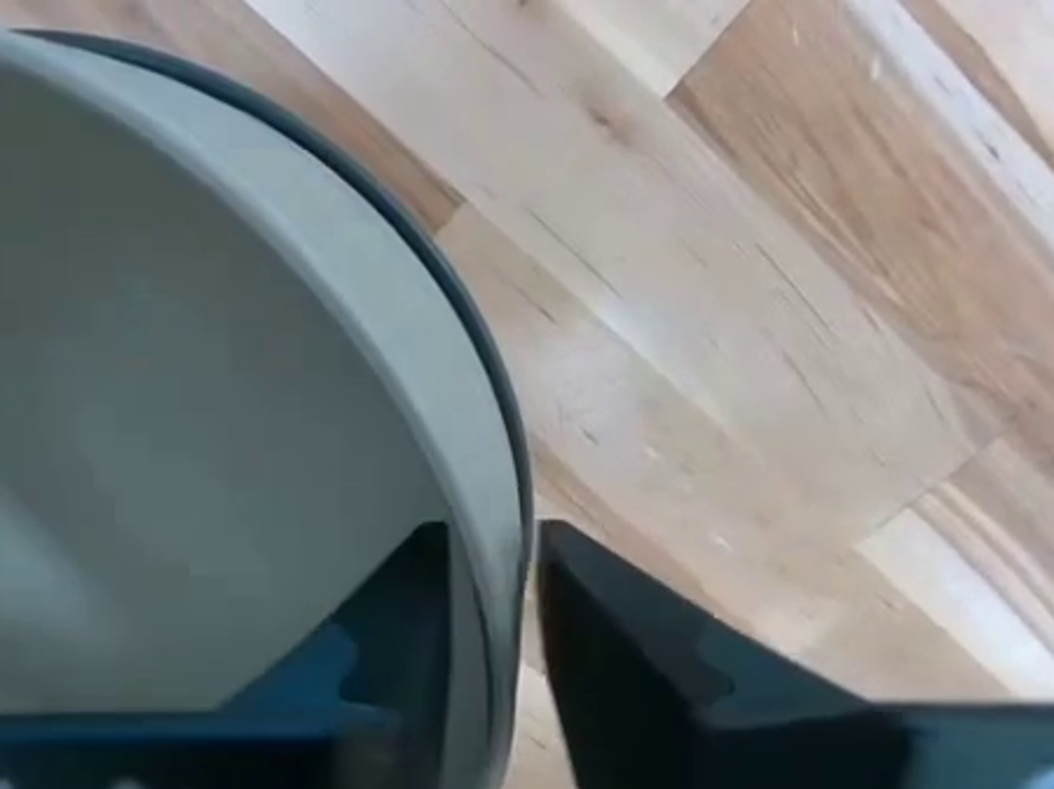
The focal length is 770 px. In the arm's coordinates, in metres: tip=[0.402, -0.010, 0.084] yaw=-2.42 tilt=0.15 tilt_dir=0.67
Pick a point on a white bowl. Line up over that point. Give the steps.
White bowl: pixel (78, 389)
Going straight down, the gripper lands at: (524, 370)
Offset right in the image ≈ -0.086 m
Offset up in the image ≈ 0.009 m, after correcting for the viewing angle (in raw pixels, the point is below the landing spot)
Image right, in the arm's axes = (cos(yaw), sin(yaw)) = (cos(-2.42), sin(-2.42)) = (-0.751, -0.661)
Image up, in the arm's axes = (-sin(yaw), cos(yaw)) = (0.661, -0.751)
Move = offset right · image right + offset up · image up = -0.086 · (-0.751, -0.661) + 0.009 · (0.661, -0.751) = (0.071, 0.050) m
Goal = tip + move = (0.402, -0.010) + (0.071, 0.050) = (0.473, 0.040) m
Distance to move = √(0.071² + 0.050²) = 0.087 m
Lined up already (within 0.02 m)? 0.087 ≥ 0.02, so no
